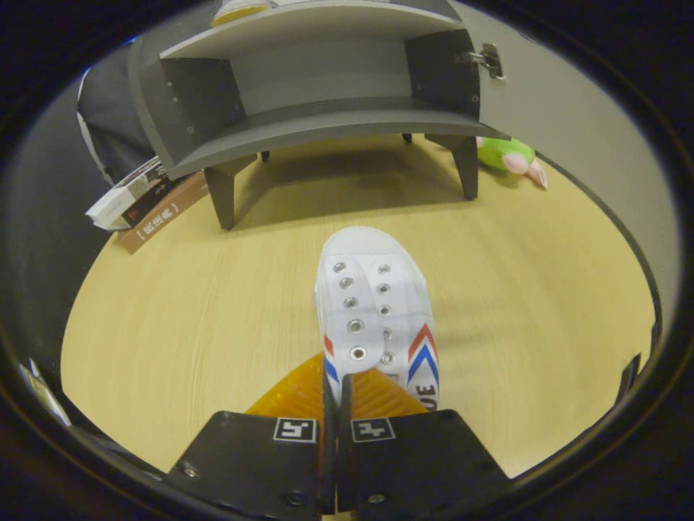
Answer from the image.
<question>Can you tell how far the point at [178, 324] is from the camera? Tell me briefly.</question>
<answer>About 19.2 centimeters.</answer>
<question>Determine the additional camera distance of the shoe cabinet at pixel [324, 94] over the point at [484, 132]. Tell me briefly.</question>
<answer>The shoe cabinet at pixel [324, 94] sits 16.2 centimeters further back.</answer>
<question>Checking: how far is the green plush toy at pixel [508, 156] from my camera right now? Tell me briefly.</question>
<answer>Close to 29.3 centimeters.</answer>
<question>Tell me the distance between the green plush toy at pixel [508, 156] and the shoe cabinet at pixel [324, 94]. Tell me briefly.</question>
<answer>Somewhere around 38.7 centimeters.</answer>
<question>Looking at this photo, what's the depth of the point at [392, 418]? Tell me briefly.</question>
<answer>Approximately 6.7 centimeters.</answer>
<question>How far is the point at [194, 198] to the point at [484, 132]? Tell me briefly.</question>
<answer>My estimate is 51.4 centimeters.</answer>
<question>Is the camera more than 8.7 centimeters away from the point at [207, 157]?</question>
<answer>Yep</answer>
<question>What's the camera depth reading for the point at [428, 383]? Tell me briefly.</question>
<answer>The camera is 10.6 centimeters from the point at [428, 383].</answer>
